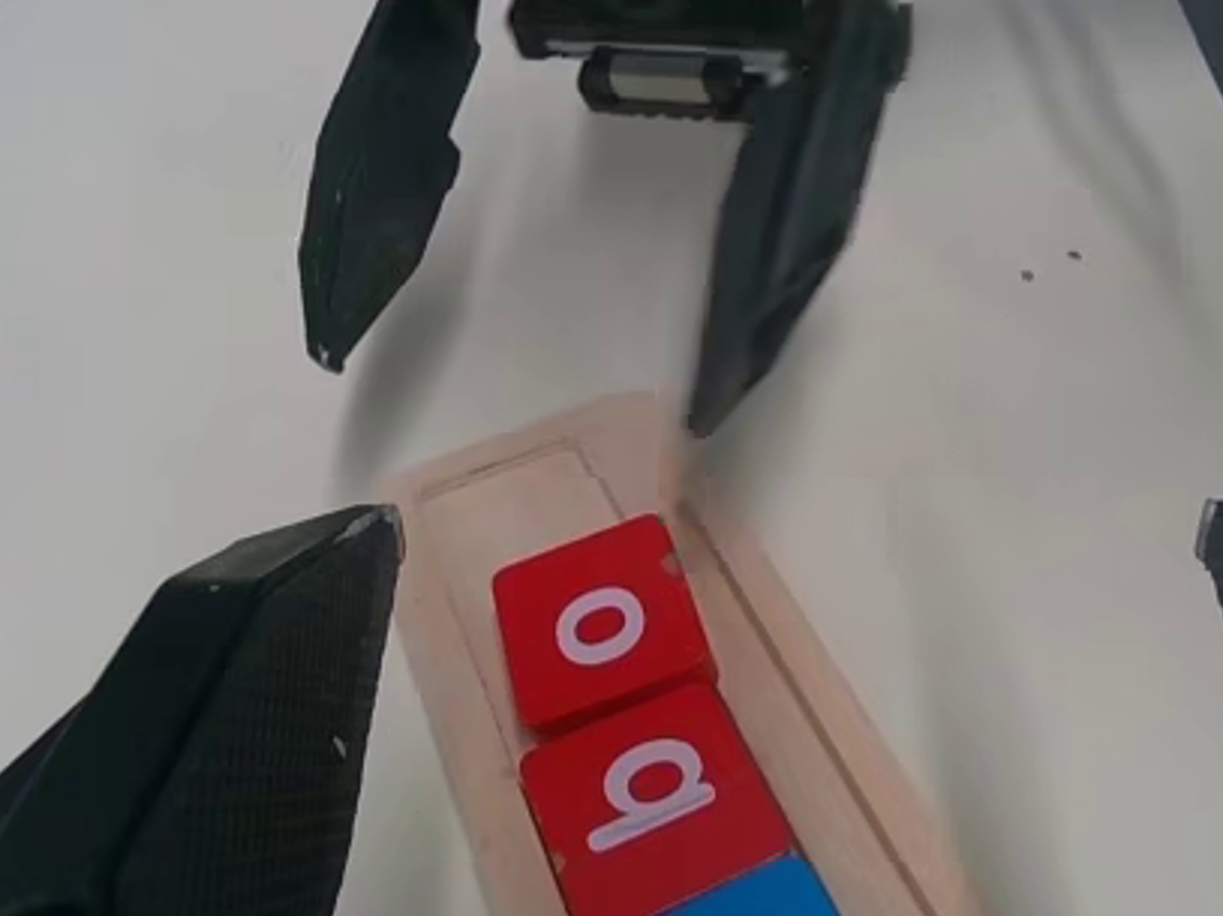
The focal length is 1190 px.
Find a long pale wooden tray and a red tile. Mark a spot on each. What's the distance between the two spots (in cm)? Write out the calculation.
Long pale wooden tray: at (569, 476), depth ≈ 23.0 cm
Red tile: at (656, 806), depth ≈ 17.3 cm
Offset in the image plane ≈ 5.0 cm
Depth offset = 23.0 − 17.3 = 5.7 cm
Total distance = √(offset in the image plane² + depth offset²) = √(5.0² + 5.7²) = 7.6 cm
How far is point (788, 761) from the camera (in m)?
0.183
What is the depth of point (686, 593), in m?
0.200
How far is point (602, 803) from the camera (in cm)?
17.5
